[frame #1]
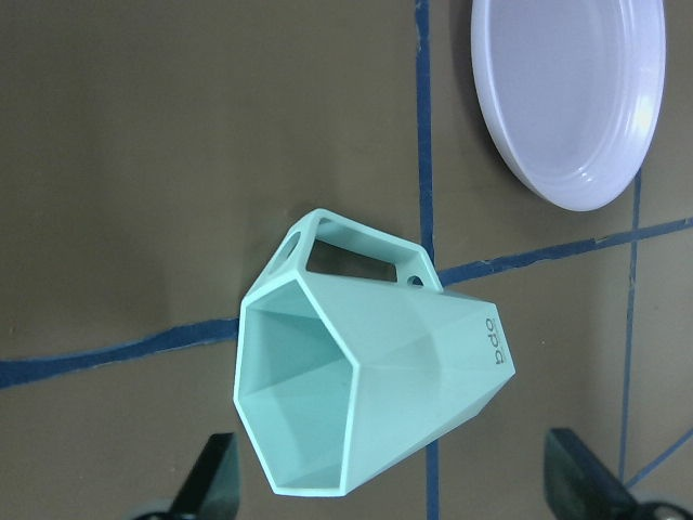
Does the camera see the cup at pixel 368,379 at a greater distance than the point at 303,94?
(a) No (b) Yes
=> a
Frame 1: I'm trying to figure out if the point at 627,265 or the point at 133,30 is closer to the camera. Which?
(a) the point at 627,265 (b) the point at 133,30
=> b
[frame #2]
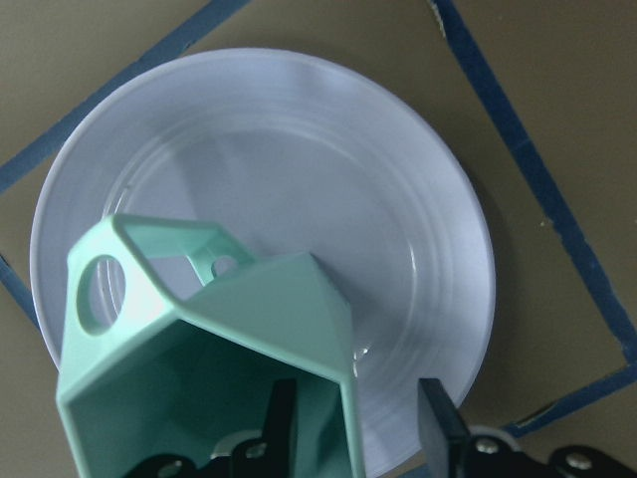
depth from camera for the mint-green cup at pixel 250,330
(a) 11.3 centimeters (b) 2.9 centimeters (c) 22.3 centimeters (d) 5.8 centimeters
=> a
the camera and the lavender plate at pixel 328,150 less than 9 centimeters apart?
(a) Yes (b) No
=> b
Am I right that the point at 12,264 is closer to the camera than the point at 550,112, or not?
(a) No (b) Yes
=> a
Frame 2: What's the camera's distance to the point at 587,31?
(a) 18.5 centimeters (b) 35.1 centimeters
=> a
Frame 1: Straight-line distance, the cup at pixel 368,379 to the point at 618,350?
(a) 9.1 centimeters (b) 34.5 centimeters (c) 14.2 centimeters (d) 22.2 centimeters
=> b
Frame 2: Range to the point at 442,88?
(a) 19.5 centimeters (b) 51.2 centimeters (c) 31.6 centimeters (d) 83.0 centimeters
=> a
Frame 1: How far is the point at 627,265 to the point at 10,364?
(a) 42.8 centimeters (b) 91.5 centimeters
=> a
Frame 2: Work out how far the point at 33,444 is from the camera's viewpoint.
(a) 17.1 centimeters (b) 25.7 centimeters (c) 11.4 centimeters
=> b
